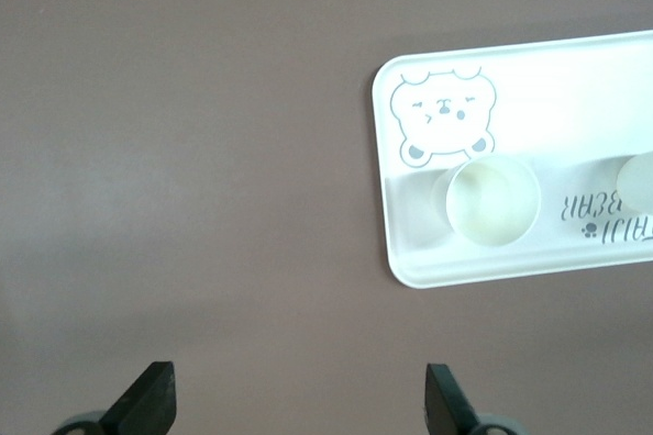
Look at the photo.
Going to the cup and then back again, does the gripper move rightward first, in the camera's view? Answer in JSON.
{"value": "yes"}

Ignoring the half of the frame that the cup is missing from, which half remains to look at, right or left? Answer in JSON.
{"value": "right"}

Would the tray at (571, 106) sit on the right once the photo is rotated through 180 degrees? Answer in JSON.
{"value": "no"}

